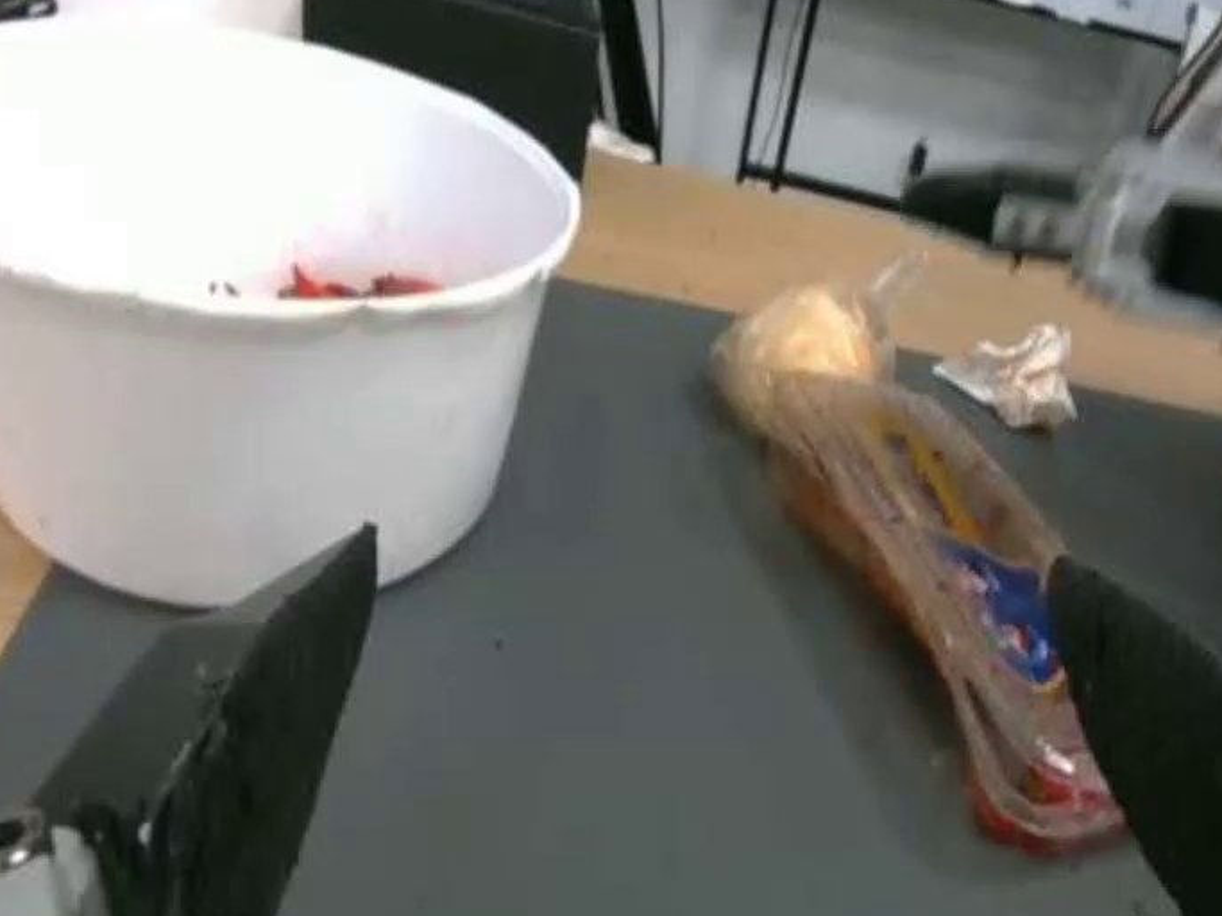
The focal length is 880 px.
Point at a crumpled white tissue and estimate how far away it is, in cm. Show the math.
Position in the image: (1017, 373)
Edges: (948, 383), (1067, 374)
Size in pixels = √((1067 - 948)² + (383 - 374)²) = 119 px
Real size ≈ 6.9 cm
Depth = focal length · real size / size in pixels = 880 · 6.9 / 119 = 51.0 cm
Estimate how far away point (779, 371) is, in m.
0.42
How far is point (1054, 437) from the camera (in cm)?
53.6
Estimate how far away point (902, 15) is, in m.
2.92
